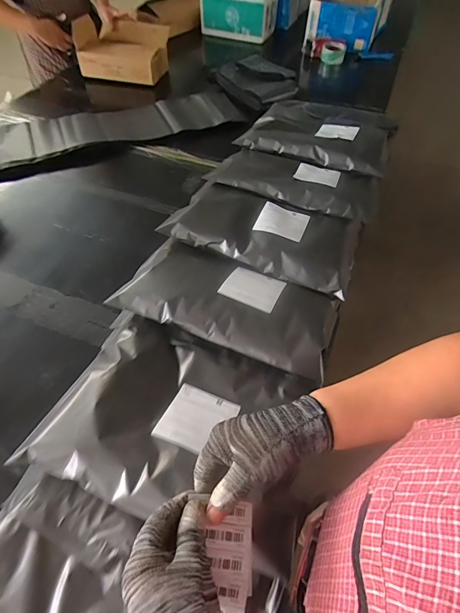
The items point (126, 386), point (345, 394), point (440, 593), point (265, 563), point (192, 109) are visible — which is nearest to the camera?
point (440, 593)

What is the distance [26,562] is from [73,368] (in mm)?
304

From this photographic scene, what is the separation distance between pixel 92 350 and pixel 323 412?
486mm

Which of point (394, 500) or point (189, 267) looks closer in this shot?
point (394, 500)

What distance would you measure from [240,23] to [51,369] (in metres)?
1.998

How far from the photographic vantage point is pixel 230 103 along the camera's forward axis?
136.1 centimetres

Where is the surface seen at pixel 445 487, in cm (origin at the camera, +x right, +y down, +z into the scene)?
(14.4, 12.0, 23.8)

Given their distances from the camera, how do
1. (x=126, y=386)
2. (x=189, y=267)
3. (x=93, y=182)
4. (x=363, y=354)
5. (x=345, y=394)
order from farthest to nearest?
(x=363, y=354) → (x=93, y=182) → (x=189, y=267) → (x=126, y=386) → (x=345, y=394)

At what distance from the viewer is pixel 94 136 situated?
1107 millimetres

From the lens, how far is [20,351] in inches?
27.34

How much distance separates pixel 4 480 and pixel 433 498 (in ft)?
1.927

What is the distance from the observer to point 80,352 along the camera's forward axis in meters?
0.687

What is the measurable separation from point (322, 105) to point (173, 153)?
21.02 inches

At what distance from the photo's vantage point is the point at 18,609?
416 mm

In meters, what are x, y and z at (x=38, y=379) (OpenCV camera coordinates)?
(-0.354, 0.135, 0.660)

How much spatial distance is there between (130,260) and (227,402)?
42.5cm

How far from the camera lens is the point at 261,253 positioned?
70.2 centimetres

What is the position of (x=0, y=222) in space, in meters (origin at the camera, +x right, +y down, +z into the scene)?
(-0.609, -0.224, 0.948)

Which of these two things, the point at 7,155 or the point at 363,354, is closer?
the point at 7,155

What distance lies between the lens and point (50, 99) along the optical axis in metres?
1.464

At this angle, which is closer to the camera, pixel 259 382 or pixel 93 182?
pixel 259 382

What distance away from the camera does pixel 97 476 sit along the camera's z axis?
0.472 metres

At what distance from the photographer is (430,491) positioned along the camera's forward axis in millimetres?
245
